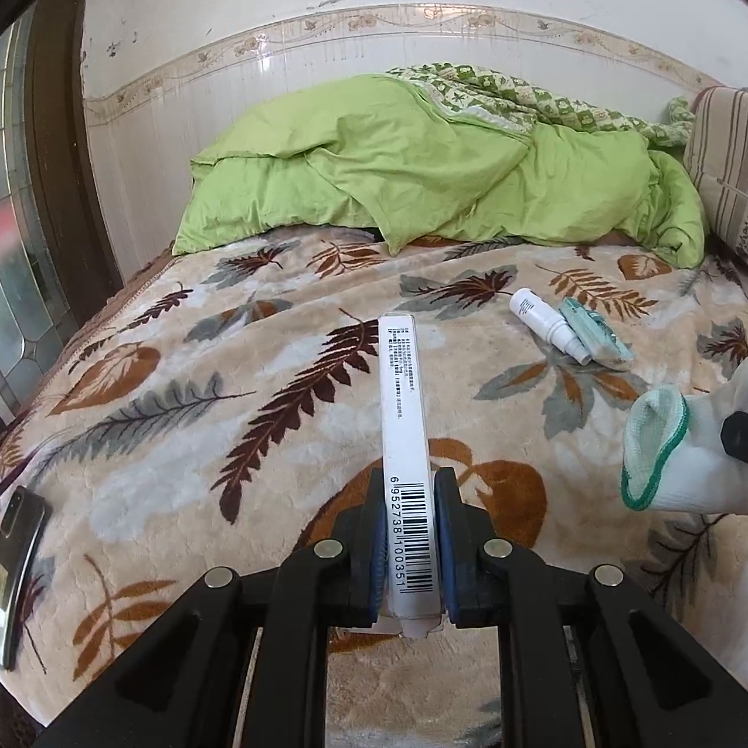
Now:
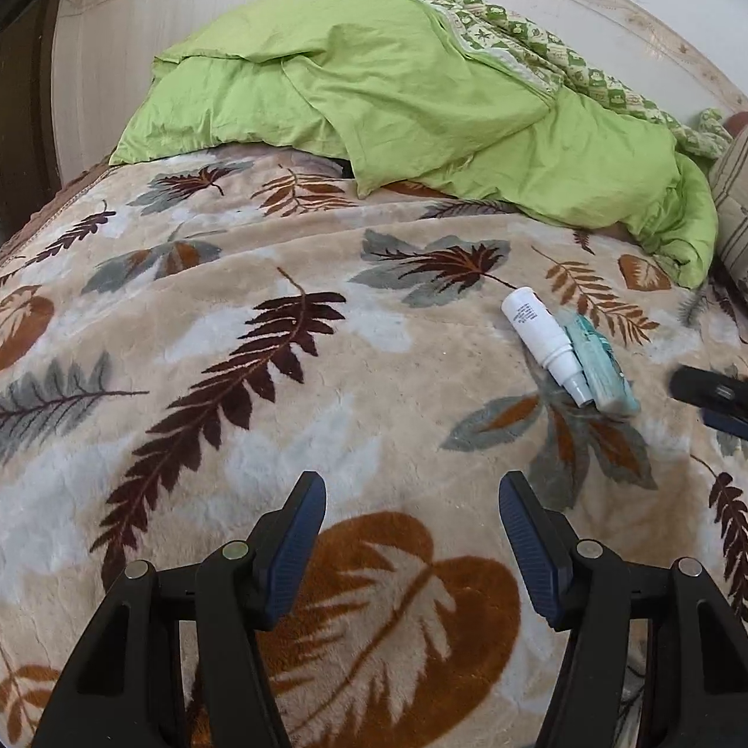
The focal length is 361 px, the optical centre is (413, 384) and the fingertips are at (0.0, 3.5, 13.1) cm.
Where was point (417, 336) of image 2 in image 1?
[448, 337]
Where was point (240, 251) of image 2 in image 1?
[309, 300]
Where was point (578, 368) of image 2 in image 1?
[573, 335]
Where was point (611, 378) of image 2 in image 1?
[598, 334]
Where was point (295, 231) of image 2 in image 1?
[347, 284]
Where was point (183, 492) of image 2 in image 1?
[288, 442]
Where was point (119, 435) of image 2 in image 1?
[237, 415]
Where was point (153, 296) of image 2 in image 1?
[250, 333]
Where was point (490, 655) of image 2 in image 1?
[524, 525]
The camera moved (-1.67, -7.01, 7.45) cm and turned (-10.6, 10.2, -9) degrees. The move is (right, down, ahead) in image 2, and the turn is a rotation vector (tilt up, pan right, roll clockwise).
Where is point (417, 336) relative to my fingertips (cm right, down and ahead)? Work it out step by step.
Match in image 1: (448, 337)
Lens distortion: small
Without the rotation = (448, 337) rotated by (10.6, -10.2, 9) degrees = (396, 268)
Parallax in y = 268 − 336 = -68 px
Pixels from centre = 268 − 384 = -116 px
Depth = (focal length × move down − pixels from centre × move ahead) / parallax = (361 × (-7.01) − (-116) × 7.45) / (-68) = (-2530.61 − (-864.2)) / (-68) = -1666.41 / (-68) = 24.5 cm
Right of the camera = (x − centre x) × depth / focal length = (417 − 413) × 24.5 / 361 = 0.3 cm
Down from the camera = (y − centre y) × depth / focal length = (336 − 384) × 24.5 / 361 = -3.3 cm
From the fingertips = (right, down, depth) − fingertips = (0.3, -3.3, 24.5) − (0.0, 3.5, 13.1) = (0.3, -6.8, 11.4) cm
Between the fingers? no
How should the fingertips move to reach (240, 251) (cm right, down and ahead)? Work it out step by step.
Match in image 1: (309, 300)
Lens distortion: too large to triangulate
Estimated depth ≈ 26.1 cm
Right of the camera ≈ -14.4 cm
Down from the camera ≈ -11.1 cm
From the fingertips = (right, down, depth) − fingertips = (-14.4, -11.1, 26.1) − (0.0, 3.5, 13.1) = (-14.4, -14.6, 13.0) cm
Between the fingers? no
